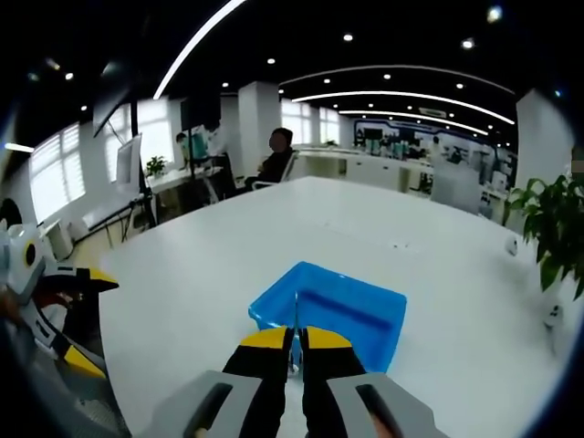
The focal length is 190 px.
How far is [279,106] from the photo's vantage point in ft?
11.536

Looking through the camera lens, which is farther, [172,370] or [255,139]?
[255,139]

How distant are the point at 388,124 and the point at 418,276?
17.799ft

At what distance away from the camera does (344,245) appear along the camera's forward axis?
1.417ft

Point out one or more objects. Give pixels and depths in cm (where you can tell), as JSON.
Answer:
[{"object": "thin metal tweezers", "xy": [297, 315]}, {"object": "container", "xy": [338, 311], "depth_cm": 25.9}]

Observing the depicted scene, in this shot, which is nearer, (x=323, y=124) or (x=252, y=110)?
(x=252, y=110)

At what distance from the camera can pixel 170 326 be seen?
0.228m

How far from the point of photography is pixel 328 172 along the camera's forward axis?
140.48 inches

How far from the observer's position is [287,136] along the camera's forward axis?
1.732 meters

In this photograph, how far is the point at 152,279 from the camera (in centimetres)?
32.2

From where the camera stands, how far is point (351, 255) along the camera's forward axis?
0.394m

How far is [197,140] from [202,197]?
0.826 metres

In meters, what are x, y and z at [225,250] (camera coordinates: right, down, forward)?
(-0.159, 0.042, 0.427)

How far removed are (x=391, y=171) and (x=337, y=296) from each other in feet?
7.760

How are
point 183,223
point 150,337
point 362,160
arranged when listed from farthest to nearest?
point 362,160 > point 183,223 > point 150,337

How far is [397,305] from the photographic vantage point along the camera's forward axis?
21.3cm

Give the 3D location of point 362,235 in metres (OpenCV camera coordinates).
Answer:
(0.171, 0.009, 0.465)

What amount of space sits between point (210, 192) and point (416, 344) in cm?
231.2
